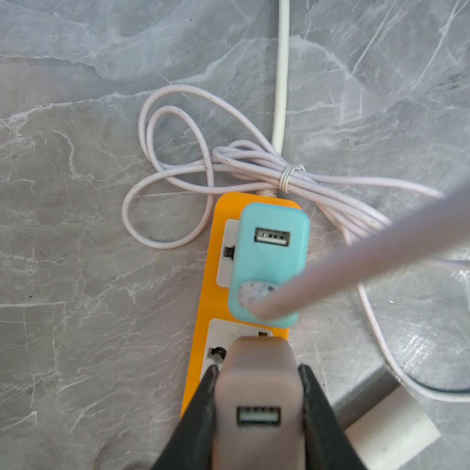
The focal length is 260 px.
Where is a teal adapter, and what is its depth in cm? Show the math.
Pixel: (273, 227)
Edges: (233, 259), (302, 270)
Apparent size = √((302 − 233)² + (270 − 259)²) = 70 px
True size ≈ 2.6 cm
Distance = focal length × true size / apparent size = 260 × 2.6 / 70 = 9.7 cm
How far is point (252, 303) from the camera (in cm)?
9.5
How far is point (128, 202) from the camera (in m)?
0.17
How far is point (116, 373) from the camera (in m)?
0.18
